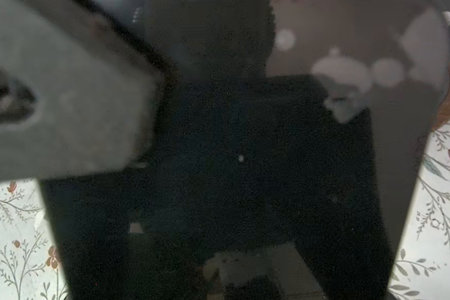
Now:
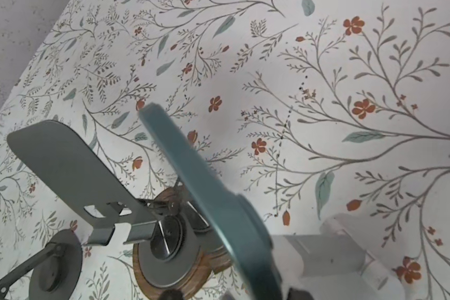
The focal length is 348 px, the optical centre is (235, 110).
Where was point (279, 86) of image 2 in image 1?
out of view
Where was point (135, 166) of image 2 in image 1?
hidden
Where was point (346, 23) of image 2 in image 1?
out of view
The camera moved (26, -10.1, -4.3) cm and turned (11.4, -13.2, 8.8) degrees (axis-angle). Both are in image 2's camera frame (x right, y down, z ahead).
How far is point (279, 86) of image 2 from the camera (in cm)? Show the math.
In image 1: out of view, so can't triangulate
Depth by eye ≈ 31.5 cm
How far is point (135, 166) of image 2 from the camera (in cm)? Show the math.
In image 1: hidden, so can't triangulate
Depth by eye ≈ 37.6 cm
